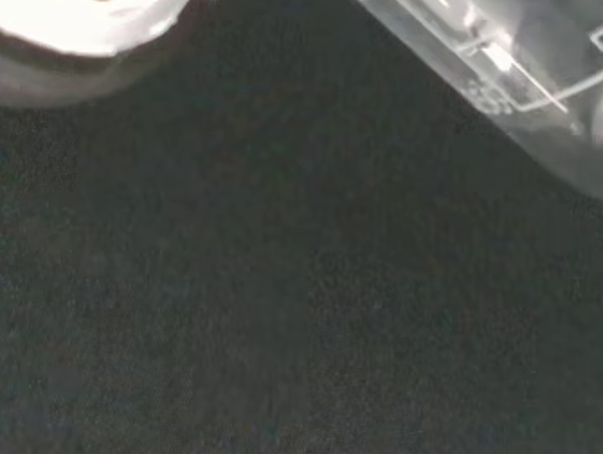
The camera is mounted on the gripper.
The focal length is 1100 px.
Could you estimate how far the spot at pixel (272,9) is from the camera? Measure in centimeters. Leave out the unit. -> 24.5
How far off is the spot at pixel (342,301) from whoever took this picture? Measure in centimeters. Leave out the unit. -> 25.6
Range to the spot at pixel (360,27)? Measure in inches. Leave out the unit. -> 9.8
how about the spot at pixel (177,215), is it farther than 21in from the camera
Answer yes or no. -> no
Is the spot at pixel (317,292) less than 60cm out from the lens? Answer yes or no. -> yes
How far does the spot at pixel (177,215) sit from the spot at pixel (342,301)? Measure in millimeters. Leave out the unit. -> 43
